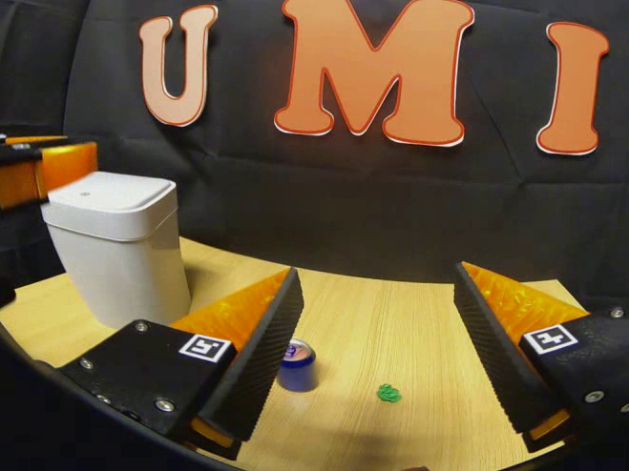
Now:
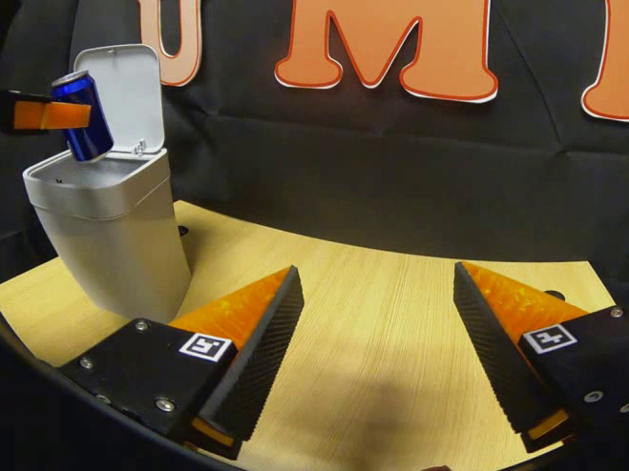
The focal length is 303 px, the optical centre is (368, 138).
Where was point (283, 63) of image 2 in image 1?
[282, 112]
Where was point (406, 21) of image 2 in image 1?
[388, 78]
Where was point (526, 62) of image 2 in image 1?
[488, 110]
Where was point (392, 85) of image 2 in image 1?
[376, 132]
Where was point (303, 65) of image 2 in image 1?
[299, 114]
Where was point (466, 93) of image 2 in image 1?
[437, 139]
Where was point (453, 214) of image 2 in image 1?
[430, 243]
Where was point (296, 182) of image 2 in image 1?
[288, 217]
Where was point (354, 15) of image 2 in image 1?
[345, 72]
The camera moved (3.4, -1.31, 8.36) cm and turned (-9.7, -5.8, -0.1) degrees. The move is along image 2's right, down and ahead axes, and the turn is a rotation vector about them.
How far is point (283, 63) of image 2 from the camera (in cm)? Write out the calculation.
Same point in image 1: (282, 112)
Lens distortion: too large to triangulate
Depth by eye: about 50.8 cm
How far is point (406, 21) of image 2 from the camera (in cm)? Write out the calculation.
Same point in image 1: (388, 78)
Lens distortion: too large to triangulate
Depth by eye: about 44.3 cm
